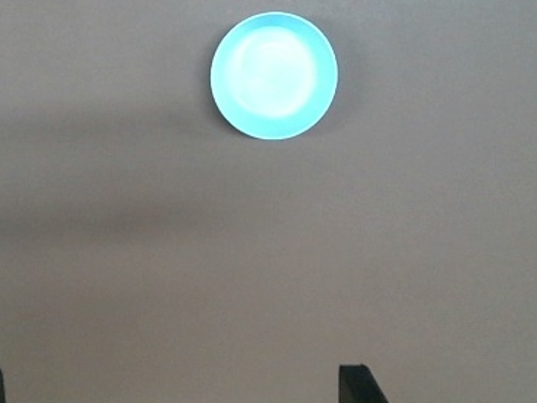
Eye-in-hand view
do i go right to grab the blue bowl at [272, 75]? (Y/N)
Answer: Y
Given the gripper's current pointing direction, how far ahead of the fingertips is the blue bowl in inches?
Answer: Around 17 inches
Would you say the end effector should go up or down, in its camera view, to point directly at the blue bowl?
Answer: Up
